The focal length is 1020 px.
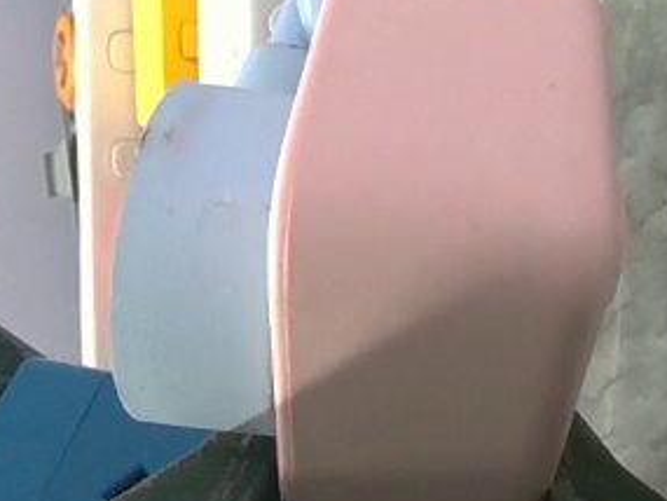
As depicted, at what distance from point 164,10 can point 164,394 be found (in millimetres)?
256

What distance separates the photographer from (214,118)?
11.8 centimetres

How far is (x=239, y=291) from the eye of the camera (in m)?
0.114

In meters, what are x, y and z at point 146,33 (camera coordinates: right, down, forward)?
(-0.066, -0.078, 0.380)

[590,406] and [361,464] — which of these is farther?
[590,406]

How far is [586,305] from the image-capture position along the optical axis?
85mm

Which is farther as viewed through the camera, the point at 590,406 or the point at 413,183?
the point at 590,406

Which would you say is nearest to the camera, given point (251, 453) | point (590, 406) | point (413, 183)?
point (413, 183)

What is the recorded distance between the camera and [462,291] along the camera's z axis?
0.087 metres

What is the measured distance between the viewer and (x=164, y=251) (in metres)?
0.115

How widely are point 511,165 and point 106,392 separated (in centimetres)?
11.7

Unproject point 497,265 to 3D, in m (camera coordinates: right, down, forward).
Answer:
(0.014, 0.001, 0.084)

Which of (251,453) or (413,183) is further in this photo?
(251,453)

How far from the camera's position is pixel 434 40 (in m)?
0.092

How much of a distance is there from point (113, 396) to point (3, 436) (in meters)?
0.018

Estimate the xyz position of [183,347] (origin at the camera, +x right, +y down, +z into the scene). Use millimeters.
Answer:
(-16, 11, 118)

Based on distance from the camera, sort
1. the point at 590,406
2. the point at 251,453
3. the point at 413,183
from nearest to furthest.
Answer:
the point at 413,183
the point at 251,453
the point at 590,406

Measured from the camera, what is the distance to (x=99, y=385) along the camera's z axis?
0.184 m

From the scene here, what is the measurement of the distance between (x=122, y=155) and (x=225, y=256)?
0.993ft

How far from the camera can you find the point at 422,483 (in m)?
0.103

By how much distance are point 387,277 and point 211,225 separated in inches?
1.31

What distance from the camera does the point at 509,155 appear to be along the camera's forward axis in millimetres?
85

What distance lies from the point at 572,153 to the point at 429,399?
2.7cm
